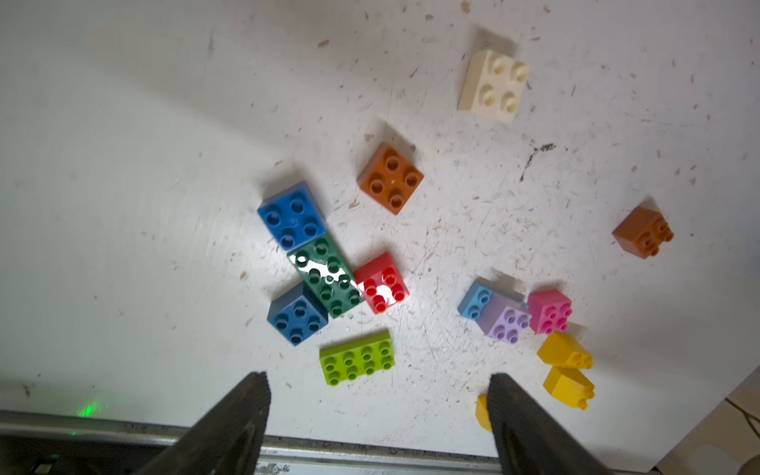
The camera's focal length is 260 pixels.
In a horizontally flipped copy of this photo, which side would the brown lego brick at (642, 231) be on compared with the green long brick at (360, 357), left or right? left
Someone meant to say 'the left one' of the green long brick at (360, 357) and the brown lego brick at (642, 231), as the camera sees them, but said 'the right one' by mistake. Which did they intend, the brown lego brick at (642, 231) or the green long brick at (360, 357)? the green long brick
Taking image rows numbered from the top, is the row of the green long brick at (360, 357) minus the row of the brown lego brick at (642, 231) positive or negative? positive
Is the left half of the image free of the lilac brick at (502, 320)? yes
